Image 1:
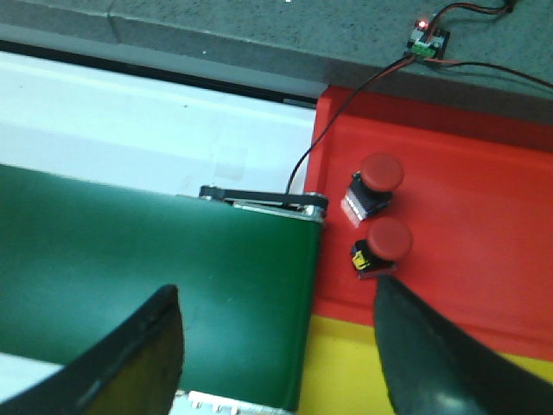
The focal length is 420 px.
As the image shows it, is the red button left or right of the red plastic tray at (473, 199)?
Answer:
Left
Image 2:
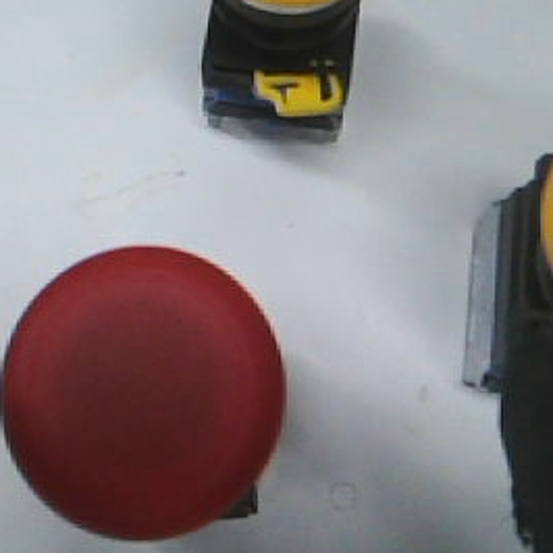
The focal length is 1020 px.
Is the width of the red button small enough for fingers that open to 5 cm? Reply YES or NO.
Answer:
YES
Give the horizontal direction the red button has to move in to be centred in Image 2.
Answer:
Right
